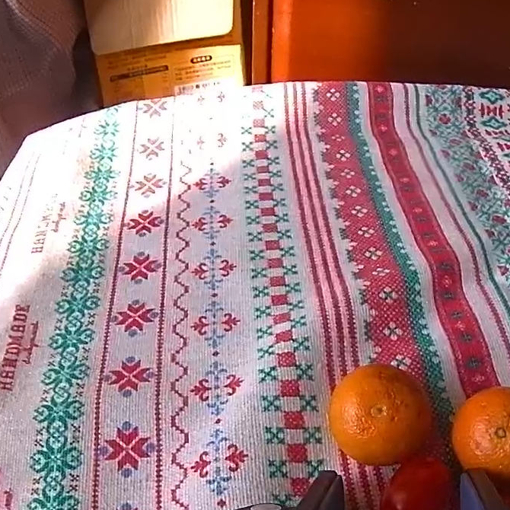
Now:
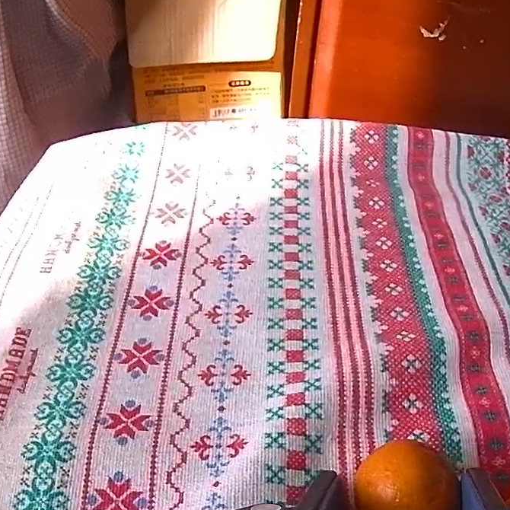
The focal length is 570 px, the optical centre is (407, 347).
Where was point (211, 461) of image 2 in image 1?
[211, 401]
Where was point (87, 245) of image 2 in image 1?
[74, 222]
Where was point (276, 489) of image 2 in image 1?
[274, 415]
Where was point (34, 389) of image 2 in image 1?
[39, 358]
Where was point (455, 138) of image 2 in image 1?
[413, 89]
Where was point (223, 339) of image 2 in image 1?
[211, 292]
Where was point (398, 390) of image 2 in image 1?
[378, 320]
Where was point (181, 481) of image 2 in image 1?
[185, 423]
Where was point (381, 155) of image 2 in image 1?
[344, 111]
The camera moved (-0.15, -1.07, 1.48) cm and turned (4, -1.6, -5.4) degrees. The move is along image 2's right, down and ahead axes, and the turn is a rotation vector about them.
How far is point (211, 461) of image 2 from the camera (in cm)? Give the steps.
Same point in image 1: (211, 401)
Lens distortion: too large to triangulate
Depth by eye: about 16.8 cm
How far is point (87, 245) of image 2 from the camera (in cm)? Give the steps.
Same point in image 1: (74, 222)
Lens distortion: too large to triangulate
Depth by eye: about 21.8 cm
